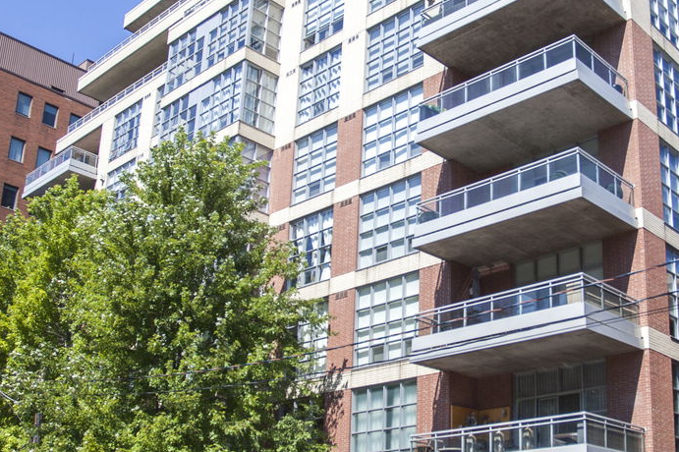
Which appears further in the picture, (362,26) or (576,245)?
(362,26)

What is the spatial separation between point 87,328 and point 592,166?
53.3 ft

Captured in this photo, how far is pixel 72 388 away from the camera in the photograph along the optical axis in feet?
93.7

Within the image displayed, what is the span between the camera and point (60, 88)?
72.1 meters

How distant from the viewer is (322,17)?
129 feet

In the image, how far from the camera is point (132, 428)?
26.8m

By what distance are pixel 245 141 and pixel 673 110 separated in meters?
16.9

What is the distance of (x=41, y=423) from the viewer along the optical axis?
30272mm

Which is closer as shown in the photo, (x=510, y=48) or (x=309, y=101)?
(x=510, y=48)

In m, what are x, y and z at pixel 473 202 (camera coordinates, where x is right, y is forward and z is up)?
(4.03, 28.22, 0.70)

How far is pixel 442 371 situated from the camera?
1159 inches

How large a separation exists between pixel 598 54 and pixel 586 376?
32.3 ft

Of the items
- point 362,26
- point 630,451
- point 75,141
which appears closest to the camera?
point 630,451

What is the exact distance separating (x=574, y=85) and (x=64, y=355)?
57.4 feet

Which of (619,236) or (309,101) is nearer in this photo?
(619,236)

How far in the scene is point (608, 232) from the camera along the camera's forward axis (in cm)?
2717

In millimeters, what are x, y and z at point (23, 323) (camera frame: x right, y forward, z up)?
(-10482, 33467, -3267)

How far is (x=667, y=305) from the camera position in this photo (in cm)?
2690

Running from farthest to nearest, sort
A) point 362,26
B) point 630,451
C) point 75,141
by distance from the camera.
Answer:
point 75,141, point 362,26, point 630,451

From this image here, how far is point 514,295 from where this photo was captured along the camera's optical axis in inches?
1054

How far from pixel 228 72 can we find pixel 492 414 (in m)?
19.1

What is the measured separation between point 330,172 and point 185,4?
1481cm

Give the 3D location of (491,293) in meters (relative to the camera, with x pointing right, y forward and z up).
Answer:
(4.91, 30.10, -2.16)
